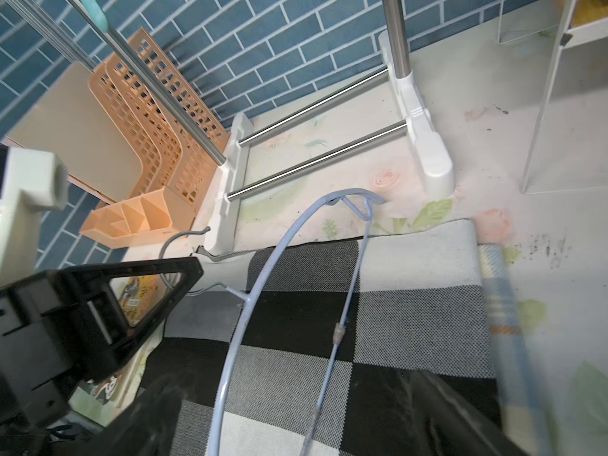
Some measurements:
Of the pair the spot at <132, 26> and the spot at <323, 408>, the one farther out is the spot at <132, 26>.
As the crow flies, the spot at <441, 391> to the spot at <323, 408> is 0.209 m.
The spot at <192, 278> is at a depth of 0.183 m.
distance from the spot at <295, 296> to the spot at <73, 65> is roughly 0.720 m
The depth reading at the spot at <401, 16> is 0.360 m.
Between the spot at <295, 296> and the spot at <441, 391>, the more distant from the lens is the spot at <295, 296>.
